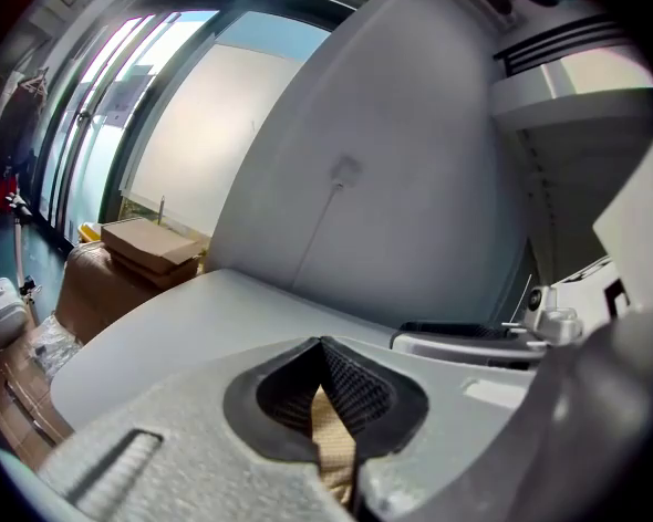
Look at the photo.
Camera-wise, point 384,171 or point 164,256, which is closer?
Point 164,256.
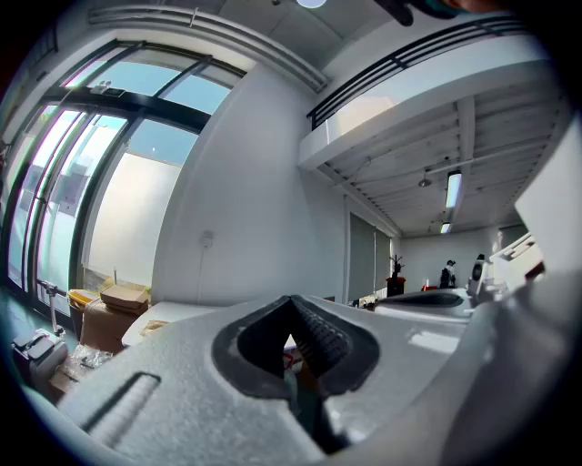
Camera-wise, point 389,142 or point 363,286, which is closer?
Point 389,142.
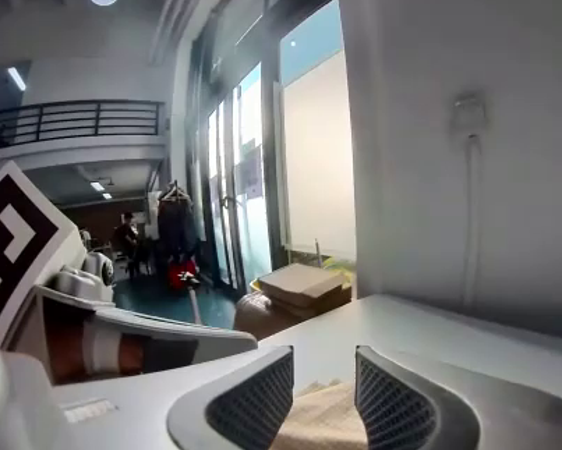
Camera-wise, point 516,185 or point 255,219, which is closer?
Point 516,185.
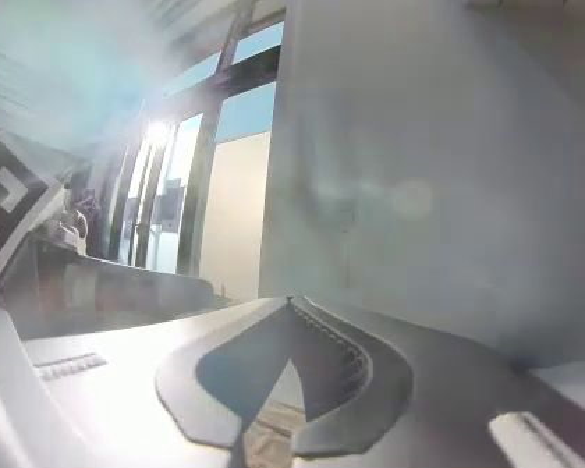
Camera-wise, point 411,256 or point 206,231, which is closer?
Point 411,256.
